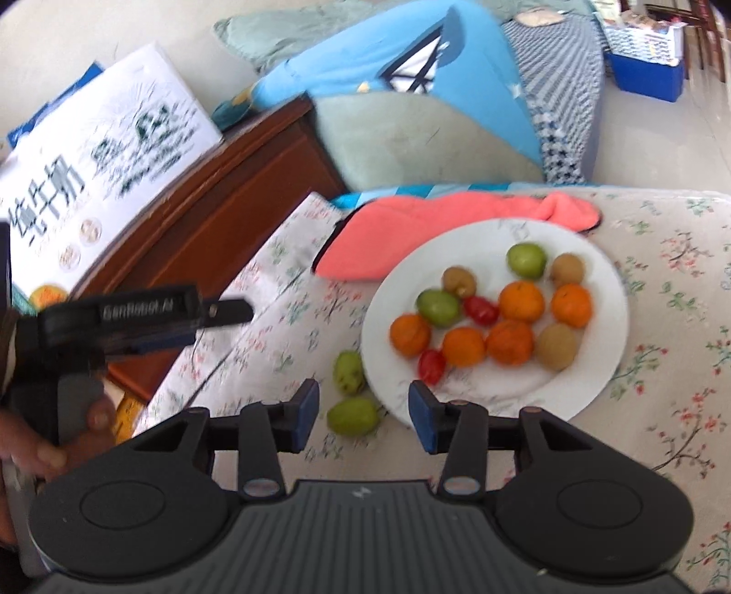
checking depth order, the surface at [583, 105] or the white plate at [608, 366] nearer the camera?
The white plate at [608, 366].
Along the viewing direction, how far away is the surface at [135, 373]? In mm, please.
350 millimetres.
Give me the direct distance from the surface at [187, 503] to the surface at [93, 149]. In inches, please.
17.9 inches.
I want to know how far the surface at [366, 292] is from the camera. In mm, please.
336 millimetres.
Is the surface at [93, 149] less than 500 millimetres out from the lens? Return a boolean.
True
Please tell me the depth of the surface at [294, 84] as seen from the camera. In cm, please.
42.9 centimetres.
